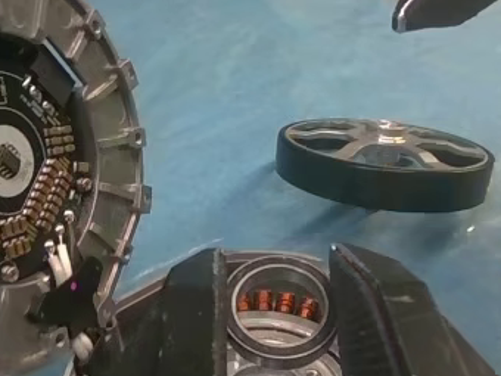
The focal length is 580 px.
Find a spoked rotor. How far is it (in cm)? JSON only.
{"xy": [385, 162], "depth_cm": 20.7}
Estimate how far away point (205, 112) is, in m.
0.301
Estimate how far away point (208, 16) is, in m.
0.404
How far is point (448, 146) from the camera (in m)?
0.228
